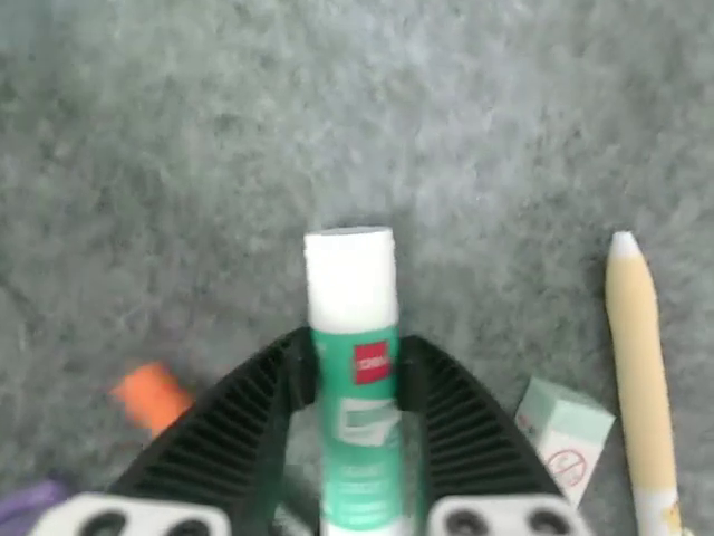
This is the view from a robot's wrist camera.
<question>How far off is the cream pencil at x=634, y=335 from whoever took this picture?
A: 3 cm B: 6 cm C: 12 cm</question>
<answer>C: 12 cm</answer>
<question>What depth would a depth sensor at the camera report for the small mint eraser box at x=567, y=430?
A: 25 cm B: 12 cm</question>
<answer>B: 12 cm</answer>
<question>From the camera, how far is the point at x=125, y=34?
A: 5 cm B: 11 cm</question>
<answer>B: 11 cm</answer>
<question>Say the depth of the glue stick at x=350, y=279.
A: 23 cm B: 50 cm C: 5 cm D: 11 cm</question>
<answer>D: 11 cm</answer>
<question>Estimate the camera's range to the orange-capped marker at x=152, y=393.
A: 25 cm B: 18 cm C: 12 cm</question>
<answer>C: 12 cm</answer>
